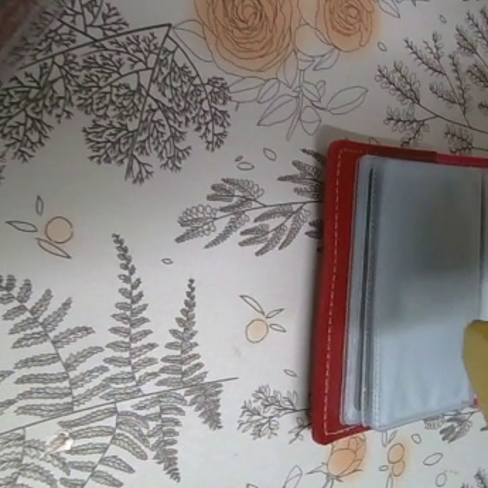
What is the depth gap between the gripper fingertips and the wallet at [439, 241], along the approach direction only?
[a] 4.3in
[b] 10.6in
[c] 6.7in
a
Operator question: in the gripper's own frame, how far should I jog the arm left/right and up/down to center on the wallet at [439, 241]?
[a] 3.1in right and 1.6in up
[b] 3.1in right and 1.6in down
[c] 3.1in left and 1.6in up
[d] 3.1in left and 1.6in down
b
